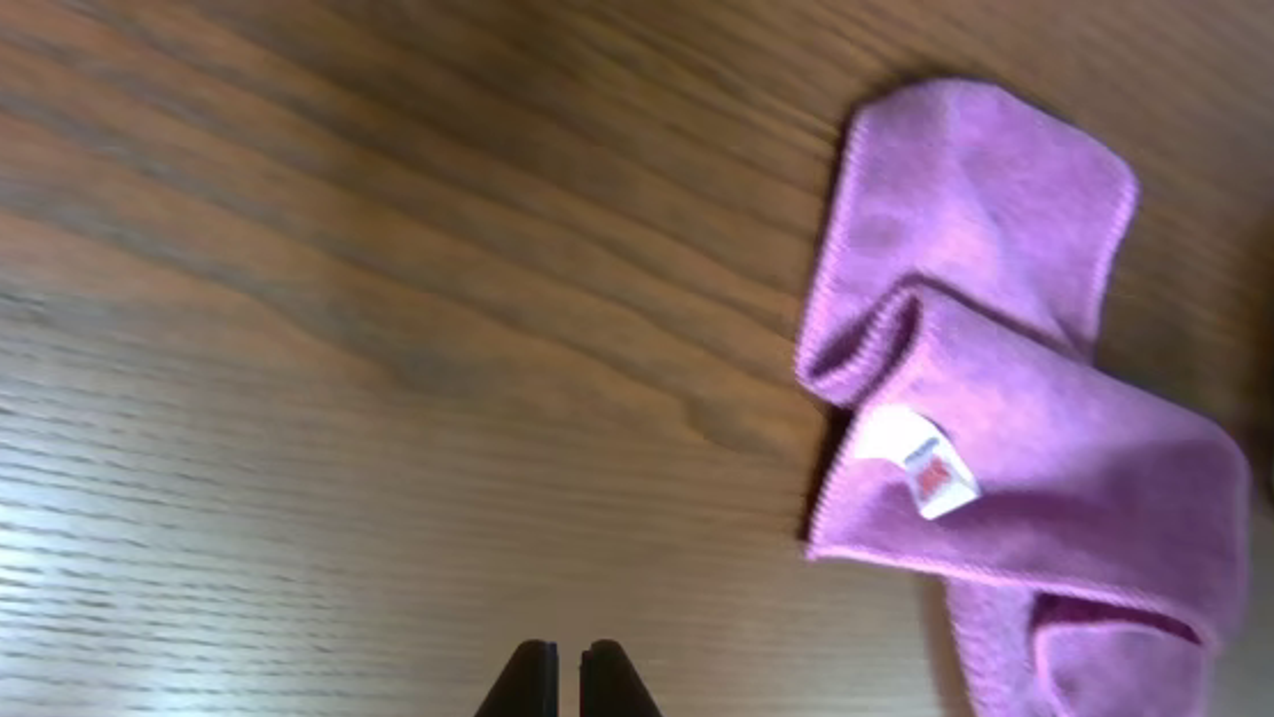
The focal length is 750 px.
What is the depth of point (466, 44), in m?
0.162
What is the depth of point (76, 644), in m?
0.161
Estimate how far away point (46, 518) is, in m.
0.153
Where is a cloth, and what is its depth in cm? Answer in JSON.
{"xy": [1089, 557], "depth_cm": 22.9}
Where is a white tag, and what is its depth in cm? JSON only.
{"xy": [901, 438], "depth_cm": 21.6}
